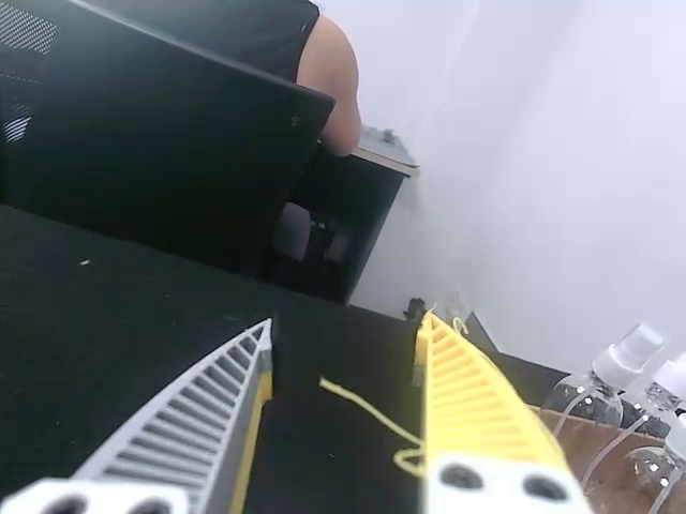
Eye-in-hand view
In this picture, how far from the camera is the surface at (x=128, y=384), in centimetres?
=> 31.0 centimetres
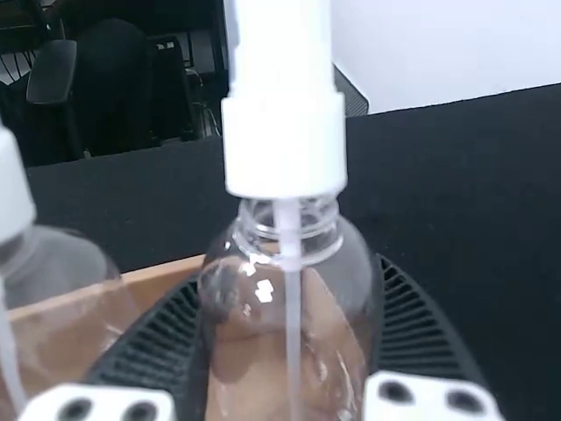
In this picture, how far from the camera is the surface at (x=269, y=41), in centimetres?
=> 8.5 centimetres
